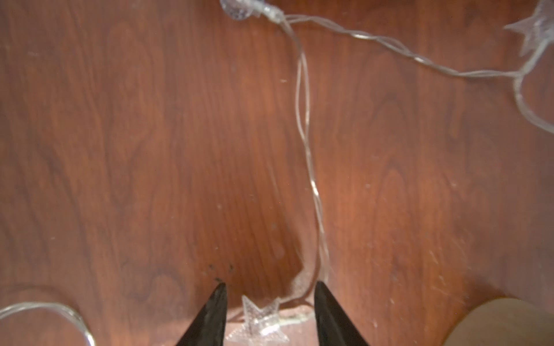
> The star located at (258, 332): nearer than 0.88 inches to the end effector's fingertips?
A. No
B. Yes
A
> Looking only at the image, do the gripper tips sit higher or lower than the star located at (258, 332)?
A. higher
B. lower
A
